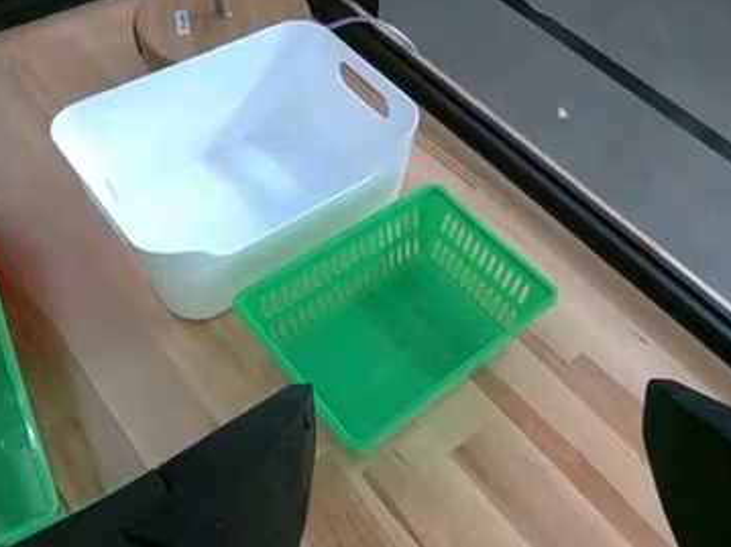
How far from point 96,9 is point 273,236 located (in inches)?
14.17

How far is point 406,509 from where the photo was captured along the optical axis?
35.6 cm

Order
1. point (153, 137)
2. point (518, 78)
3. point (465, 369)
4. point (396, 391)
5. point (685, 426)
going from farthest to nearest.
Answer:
point (518, 78) → point (153, 137) → point (396, 391) → point (465, 369) → point (685, 426)

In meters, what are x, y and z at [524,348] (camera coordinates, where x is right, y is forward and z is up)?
(0.103, 0.417, -0.048)

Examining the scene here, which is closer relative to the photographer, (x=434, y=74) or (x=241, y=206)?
(x=241, y=206)

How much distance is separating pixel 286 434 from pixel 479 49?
90.98 inches

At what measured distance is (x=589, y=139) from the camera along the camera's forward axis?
77.81 inches

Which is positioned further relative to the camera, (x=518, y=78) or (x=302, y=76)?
(x=518, y=78)

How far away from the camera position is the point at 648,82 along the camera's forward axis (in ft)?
7.059

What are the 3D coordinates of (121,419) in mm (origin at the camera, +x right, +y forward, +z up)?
(-138, 386, -84)

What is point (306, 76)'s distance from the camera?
49.2 cm

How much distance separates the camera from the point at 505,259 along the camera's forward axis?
0.397 meters

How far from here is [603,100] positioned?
2.087m

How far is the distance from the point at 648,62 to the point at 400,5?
88.9 centimetres

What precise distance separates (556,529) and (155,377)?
247mm

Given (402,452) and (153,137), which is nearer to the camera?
(402,452)

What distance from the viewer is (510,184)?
50.3cm

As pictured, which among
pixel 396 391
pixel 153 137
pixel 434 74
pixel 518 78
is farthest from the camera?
pixel 518 78

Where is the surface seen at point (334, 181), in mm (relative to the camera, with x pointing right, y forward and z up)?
(-21, 490, 67)

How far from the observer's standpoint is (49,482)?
32.2 centimetres

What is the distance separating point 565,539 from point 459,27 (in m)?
2.197

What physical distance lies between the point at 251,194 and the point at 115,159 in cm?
9.1

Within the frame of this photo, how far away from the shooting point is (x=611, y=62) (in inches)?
86.98
